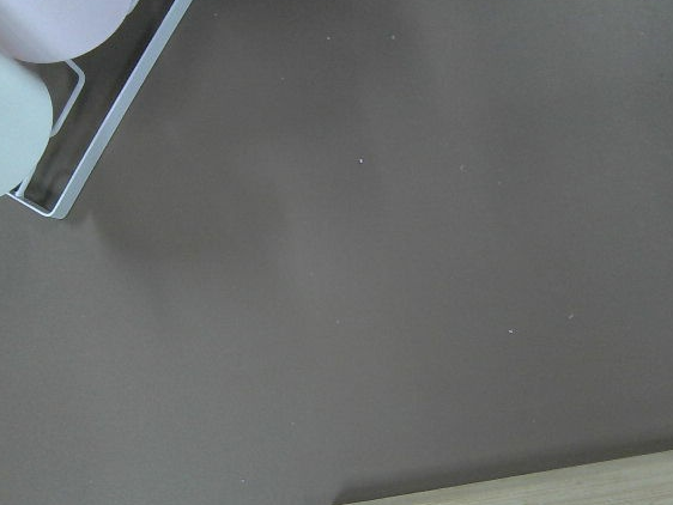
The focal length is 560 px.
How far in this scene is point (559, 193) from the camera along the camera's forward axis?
0.332 metres

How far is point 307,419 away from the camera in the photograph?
1.095 feet

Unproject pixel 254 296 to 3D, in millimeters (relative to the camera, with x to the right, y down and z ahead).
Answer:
(-50, 27, 340)

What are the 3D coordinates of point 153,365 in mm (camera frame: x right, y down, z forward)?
(-112, 70, 342)

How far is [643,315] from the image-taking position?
1.065ft

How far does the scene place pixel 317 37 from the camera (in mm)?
347

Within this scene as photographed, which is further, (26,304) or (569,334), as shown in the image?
(26,304)

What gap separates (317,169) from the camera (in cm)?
34.2

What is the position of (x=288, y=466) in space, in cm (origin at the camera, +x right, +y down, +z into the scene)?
(-2.9, 12.9, 33.3)

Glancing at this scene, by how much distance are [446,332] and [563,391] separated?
0.249ft

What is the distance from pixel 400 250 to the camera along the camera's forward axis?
336mm

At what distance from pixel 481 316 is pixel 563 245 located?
2.51 inches

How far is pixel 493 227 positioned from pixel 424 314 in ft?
0.217

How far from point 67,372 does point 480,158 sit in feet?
0.938

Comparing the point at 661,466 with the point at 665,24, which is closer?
the point at 661,466

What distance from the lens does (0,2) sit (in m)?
0.233

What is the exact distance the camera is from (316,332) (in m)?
0.336

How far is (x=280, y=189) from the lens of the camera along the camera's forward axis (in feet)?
1.124

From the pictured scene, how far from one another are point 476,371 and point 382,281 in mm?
76

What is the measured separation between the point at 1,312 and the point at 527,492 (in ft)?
1.095
